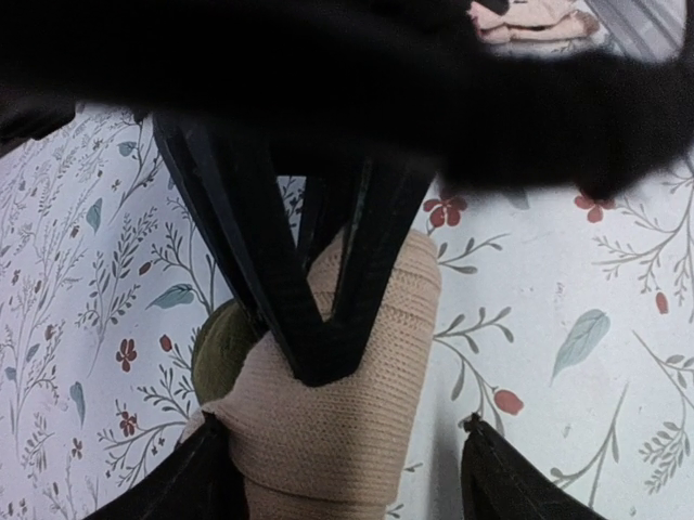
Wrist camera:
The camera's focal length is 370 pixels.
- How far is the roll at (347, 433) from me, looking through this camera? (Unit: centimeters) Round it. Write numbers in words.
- Eight centimetres
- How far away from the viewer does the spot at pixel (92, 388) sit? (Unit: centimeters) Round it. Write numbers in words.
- Sixteen centimetres
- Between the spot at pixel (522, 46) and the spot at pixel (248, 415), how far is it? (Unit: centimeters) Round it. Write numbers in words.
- Twenty-two centimetres
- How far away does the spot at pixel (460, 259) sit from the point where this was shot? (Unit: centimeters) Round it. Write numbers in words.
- Thirteen centimetres
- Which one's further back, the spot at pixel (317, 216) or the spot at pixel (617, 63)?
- The spot at pixel (617, 63)
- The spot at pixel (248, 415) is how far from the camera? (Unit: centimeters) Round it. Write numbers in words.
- Nine centimetres
